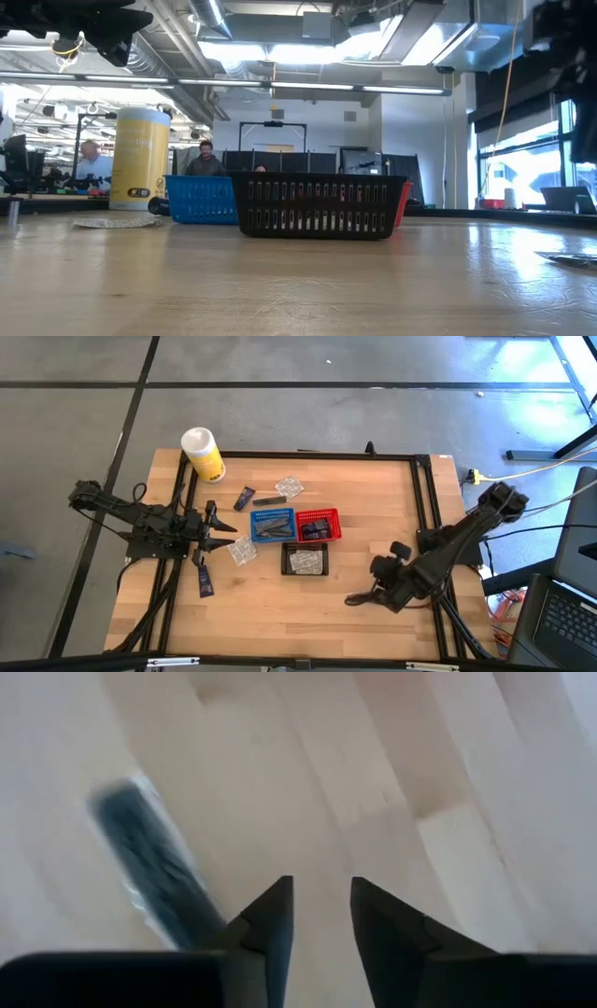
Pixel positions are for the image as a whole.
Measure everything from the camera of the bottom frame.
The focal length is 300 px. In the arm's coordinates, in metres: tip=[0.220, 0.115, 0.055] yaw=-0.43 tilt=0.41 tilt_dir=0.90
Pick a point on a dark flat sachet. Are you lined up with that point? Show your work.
Dark flat sachet: at (154, 873)
Spot straight below the gripper: (302, 874)
Error right in the image: about -0.084 m
Error up in the image: about 0.001 m
Image right, in the arm's axes = (cos(yaw), sin(yaw)) = (cos(-0.43), sin(-0.43)) = (0.909, -0.417)
Image up, in the arm's axes = (-sin(yaw), cos(yaw)) = (0.417, 0.909)
Move = error right * image right + error up * image up = -0.084 * (0.909, -0.417) + 0.001 * (0.417, 0.909) = (-0.076, 0.036) m
Goal = tip + move = (0.220, 0.115) + (-0.076, 0.036) = (0.144, 0.151) m
Length of the move = sqrt((-0.076)^2 + 0.036^2) = 0.084 m
Lined up (within 0.02 m)? 0.084 >= 0.02, so no
